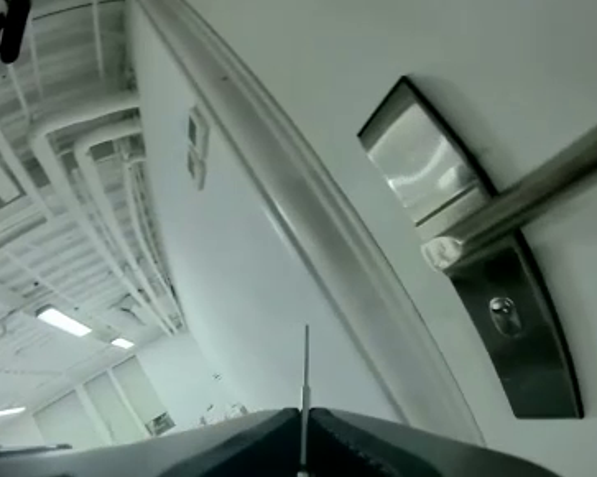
1. Depth to the spot at column 140, row 283, please. [centimetres]
It's 255.8 centimeters away.
2. For the spot at column 267, row 272 and the small round keyhole @ column 504, row 311, whose distance to the camera is larger?
The spot at column 267, row 272 is farther.
3. Distance of the spot at column 132, row 157 from the lens, in centimetres?
Depth: 126.3 centimeters.
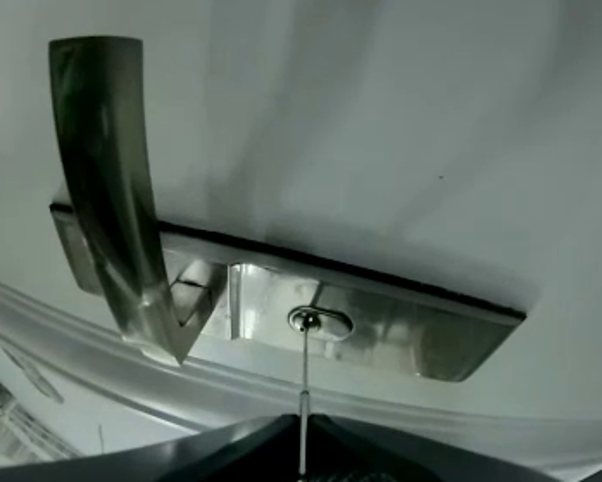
4. Depth to the spot at column 292, row 170, please. [centimetres]
It's 12.5 centimeters away.
5. For the lever handle @ column 111, row 189 and the round keyhole @ column 313, row 320, whose distance to the camera is larger?
The round keyhole is farther.
6. Distance of the lock plate @ column 447, row 341 from the lens, in centimetres?
Depth: 14.6 centimeters.
